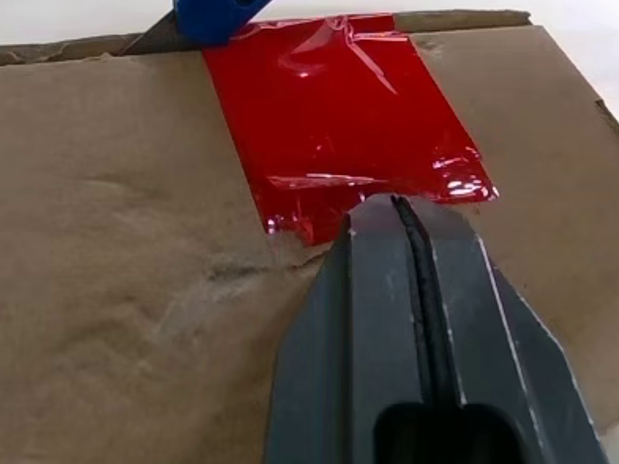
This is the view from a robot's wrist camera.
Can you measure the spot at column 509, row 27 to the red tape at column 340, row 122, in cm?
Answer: About 6.7 cm, straight-line.
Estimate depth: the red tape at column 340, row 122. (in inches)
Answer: I'd estimate 4.8 in.
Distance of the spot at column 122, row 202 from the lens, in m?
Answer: It's 0.104 m away.
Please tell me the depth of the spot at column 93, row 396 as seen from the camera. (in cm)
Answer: The camera is 8.7 cm from the spot at column 93, row 396.
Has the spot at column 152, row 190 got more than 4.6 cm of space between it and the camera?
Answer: Yes
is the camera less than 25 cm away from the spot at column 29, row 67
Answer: Yes
